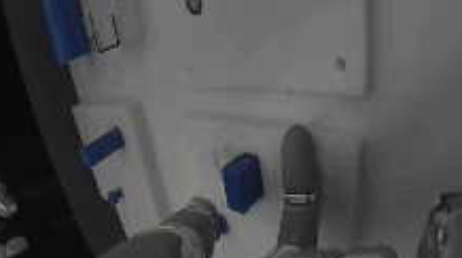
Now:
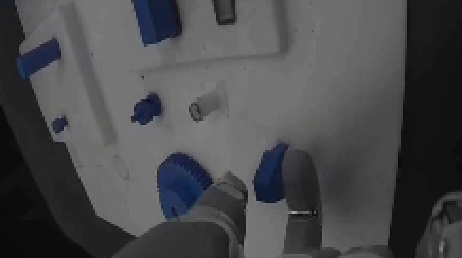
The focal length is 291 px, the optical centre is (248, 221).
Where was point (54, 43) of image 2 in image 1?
[117, 133]
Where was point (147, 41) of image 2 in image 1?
[233, 206]
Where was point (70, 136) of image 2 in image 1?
[124, 206]
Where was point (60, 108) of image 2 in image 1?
[116, 183]
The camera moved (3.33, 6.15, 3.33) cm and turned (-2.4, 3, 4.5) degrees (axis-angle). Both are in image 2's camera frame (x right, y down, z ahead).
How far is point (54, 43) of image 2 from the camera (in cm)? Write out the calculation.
In image 1: (117, 133)
Lens distortion: too large to triangulate
Depth ≈ 20.3 cm
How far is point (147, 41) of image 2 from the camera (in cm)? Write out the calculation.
In image 1: (233, 206)
Lens distortion: too large to triangulate
Depth ≈ 13.2 cm
